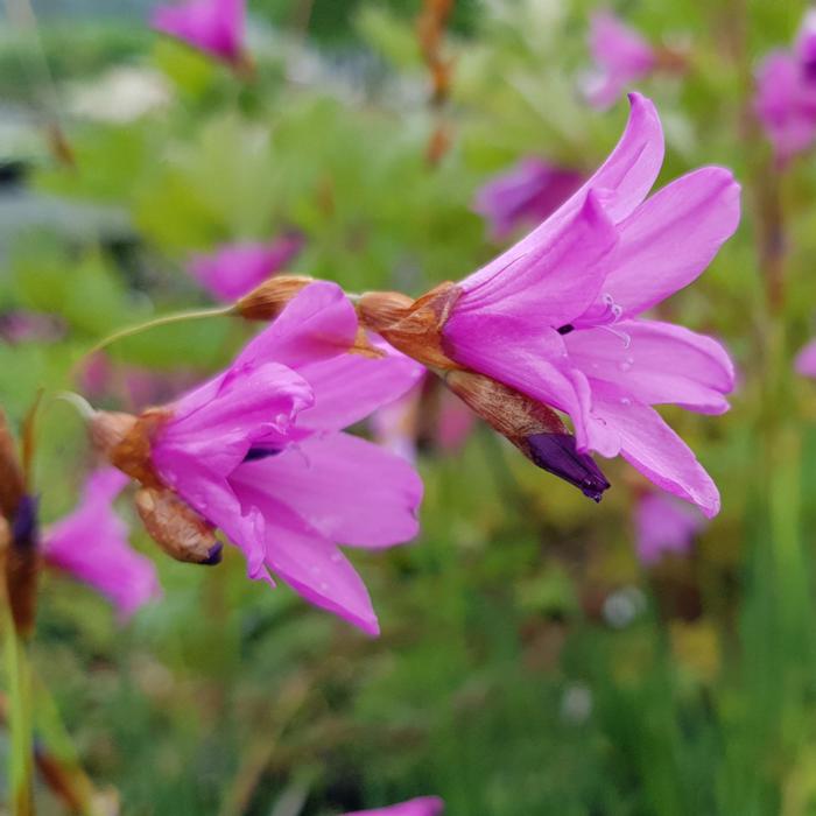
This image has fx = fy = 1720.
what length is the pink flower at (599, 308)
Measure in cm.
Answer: 3.9
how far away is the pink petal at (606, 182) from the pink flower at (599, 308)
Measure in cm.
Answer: 1.2
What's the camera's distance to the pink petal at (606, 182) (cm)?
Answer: 16.0
